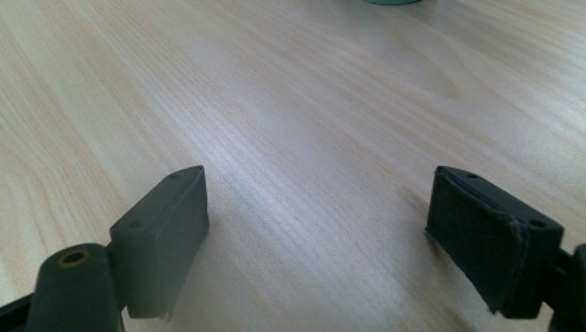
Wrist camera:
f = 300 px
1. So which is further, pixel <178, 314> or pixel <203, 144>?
Pixel <203, 144>
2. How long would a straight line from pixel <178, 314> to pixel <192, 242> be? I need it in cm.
2.9 centimeters
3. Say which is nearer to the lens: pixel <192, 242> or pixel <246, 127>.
Pixel <192, 242>
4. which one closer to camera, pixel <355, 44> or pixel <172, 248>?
Pixel <172, 248>
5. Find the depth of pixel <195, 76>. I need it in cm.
13.9 centimeters
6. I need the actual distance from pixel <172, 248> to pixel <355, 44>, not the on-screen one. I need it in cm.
12.8 centimeters
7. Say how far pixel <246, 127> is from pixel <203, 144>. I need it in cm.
1.9 centimeters
